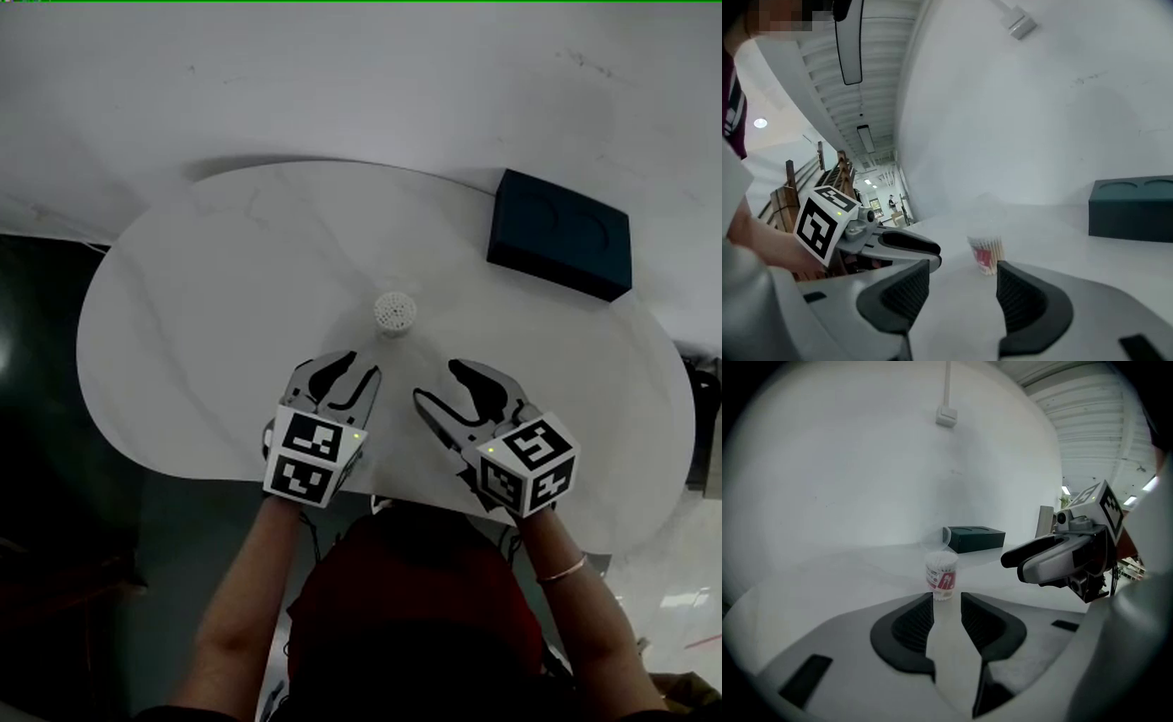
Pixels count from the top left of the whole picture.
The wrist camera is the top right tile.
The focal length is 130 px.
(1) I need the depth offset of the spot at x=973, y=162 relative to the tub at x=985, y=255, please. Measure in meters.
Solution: 0.473 metres.
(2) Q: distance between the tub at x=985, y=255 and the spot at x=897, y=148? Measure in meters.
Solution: 2.940 metres.
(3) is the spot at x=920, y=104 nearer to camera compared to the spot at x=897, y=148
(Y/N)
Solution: Y.
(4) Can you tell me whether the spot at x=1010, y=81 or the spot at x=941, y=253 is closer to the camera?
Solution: The spot at x=941, y=253.
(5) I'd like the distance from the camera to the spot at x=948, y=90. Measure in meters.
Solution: 0.650 metres.
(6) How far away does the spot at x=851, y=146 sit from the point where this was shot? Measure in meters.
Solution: 2.731 metres.
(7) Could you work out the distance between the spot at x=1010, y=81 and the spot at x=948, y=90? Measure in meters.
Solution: 0.399 metres.
